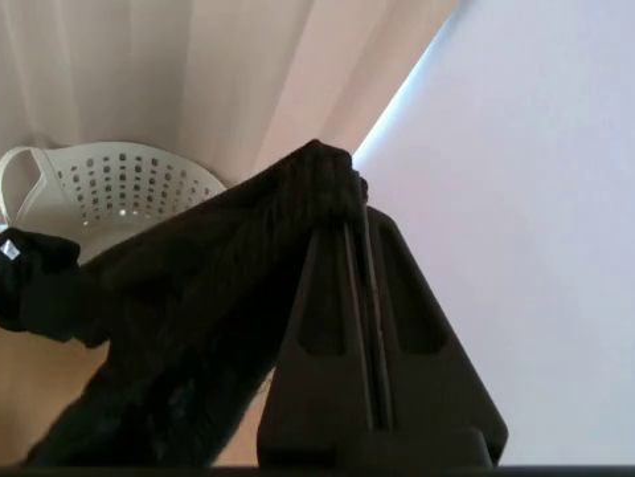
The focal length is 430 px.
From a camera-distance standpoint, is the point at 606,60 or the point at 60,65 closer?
the point at 606,60

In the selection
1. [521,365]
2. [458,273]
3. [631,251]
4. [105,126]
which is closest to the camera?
[631,251]

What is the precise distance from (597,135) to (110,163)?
932mm

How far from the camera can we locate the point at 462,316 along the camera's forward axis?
0.702 meters

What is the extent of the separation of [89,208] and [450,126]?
853 millimetres

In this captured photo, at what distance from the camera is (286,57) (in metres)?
0.772

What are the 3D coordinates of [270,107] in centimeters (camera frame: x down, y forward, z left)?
(-26.4, 87.3, 9.5)

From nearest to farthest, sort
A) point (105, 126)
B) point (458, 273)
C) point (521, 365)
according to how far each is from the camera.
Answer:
point (521, 365) < point (458, 273) < point (105, 126)

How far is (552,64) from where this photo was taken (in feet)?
1.846

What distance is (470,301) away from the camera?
69.1 cm

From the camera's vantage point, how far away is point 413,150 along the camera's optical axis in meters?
0.837

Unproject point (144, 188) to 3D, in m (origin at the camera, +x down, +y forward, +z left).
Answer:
(-0.123, 1.067, 0.427)

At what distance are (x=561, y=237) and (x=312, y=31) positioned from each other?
0.510 m

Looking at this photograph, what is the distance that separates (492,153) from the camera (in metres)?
0.653

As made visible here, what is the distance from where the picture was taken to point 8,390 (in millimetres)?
914

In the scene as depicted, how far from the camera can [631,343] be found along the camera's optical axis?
18.40 inches

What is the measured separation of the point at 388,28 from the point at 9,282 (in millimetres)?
790

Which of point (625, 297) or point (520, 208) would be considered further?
point (520, 208)

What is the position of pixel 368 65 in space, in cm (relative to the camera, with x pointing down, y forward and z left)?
(-32.9, 81.8, -9.7)

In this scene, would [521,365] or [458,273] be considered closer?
[521,365]

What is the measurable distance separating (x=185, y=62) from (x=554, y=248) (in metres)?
0.668

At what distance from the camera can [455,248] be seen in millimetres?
722

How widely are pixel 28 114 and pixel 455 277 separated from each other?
34.37 inches
